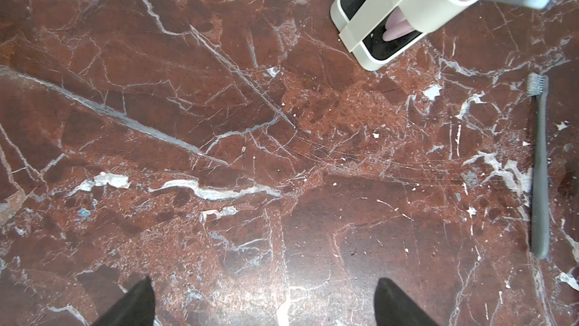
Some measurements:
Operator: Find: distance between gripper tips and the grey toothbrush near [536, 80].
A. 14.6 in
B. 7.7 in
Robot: A. 14.6 in
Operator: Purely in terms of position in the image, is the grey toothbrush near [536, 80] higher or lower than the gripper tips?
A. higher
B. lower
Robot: A. higher
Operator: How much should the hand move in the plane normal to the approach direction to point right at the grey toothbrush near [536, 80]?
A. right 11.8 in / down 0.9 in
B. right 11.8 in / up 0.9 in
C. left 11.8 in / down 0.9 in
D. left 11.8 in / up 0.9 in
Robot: B. right 11.8 in / up 0.9 in
